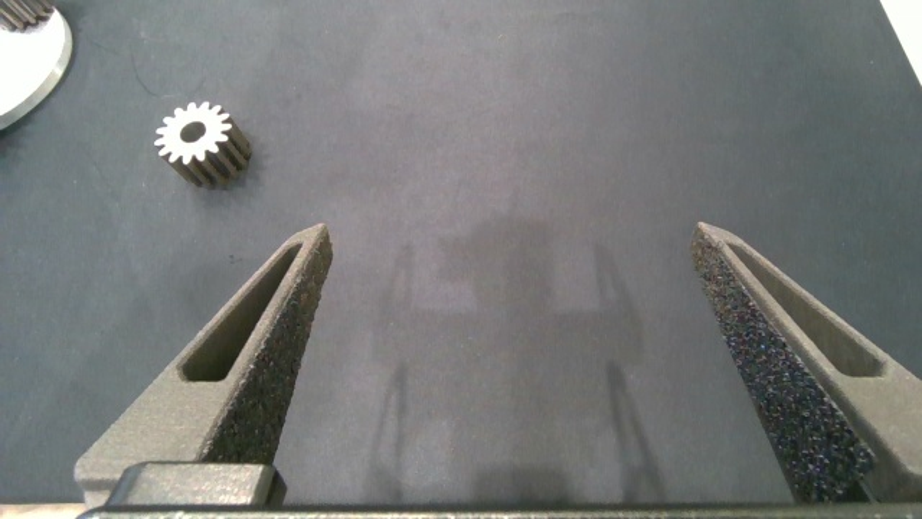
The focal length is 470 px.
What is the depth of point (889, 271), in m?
0.240
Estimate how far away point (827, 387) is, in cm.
7.6
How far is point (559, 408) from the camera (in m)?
0.219
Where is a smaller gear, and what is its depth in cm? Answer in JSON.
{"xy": [203, 144], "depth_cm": 25.4}
